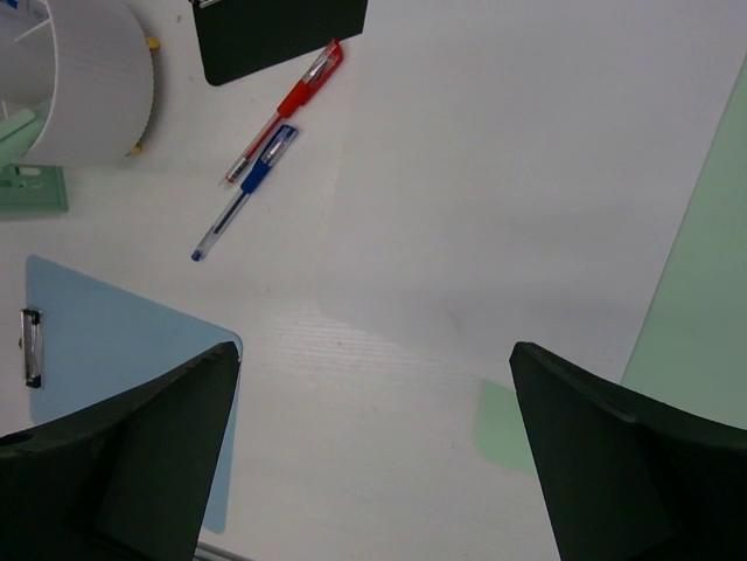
If this picture were projected onto a translucent screen, which side would the white round pen holder at 102,94 be on for someone watching from behind it: left or right? Answer: right
Would the white round pen holder at 102,94 have to move rightward in the picture to reach its centre? Answer: yes
